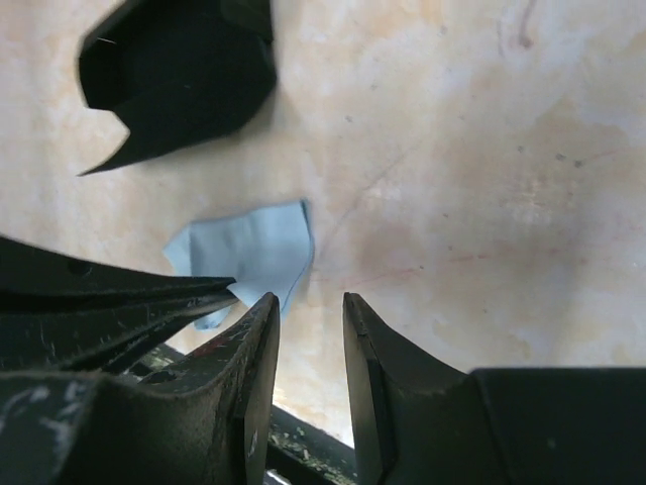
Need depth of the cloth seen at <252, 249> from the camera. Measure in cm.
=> 22.0
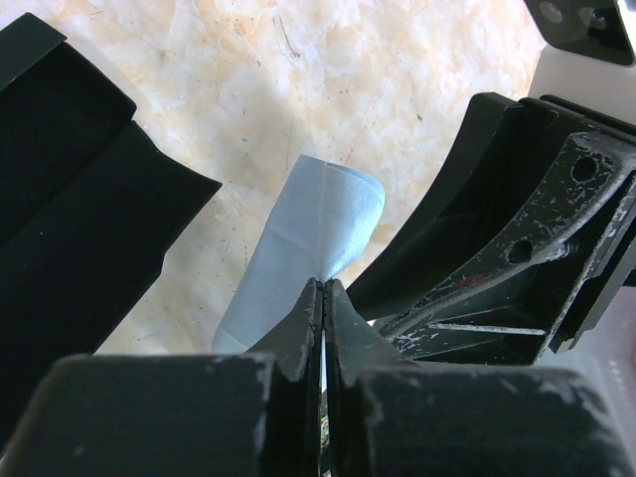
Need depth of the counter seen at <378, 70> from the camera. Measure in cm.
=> 29.6
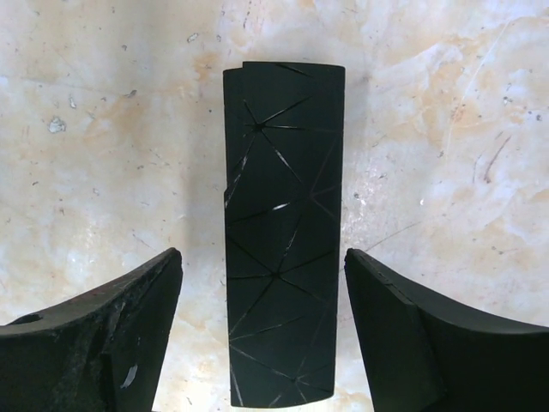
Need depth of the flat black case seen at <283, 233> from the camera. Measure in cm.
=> 13.9
